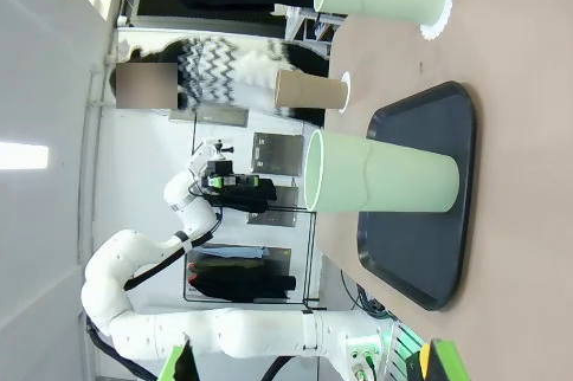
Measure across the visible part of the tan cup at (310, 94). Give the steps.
True span: about 6.9 cm
Edges: (310, 107), (311, 76)
Span in pixels = sqrt((311 - 310)^2 + (107 - 76)^2) = 31 px
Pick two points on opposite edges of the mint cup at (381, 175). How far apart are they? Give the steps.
True span: about 7.2 cm
Edges: (381, 142), (381, 211)
Span in pixels = 211 - 142 = 69 px
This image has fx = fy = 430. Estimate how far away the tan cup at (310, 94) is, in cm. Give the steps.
Depth = focal length * true span / span in pixels = 430 * 6.9 / 31 = 95.7 cm
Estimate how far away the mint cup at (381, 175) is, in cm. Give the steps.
Depth = focal length * true span / span in pixels = 430 * 7.2 / 69 = 44.9 cm
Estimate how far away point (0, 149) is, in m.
2.233
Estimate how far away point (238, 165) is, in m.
4.268
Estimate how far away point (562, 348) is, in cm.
27.6
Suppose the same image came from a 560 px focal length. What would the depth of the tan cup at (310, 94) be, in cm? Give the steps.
Depth = focal length * true span / span in pixels = 560 * 6.9 / 31 = 124.6 cm
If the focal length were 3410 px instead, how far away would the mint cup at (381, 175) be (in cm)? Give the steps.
Depth = focal length * true span / span in pixels = 3410 * 7.2 / 69 = 355.8 cm
